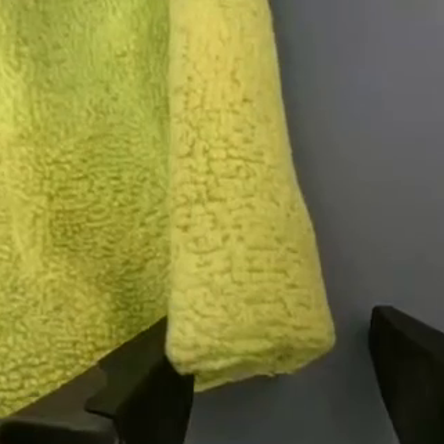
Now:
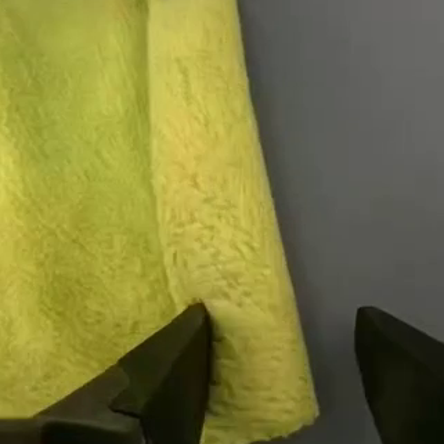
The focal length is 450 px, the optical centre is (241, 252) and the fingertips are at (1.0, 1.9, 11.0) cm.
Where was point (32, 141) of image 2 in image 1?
[40, 74]
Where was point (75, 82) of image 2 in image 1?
[85, 16]
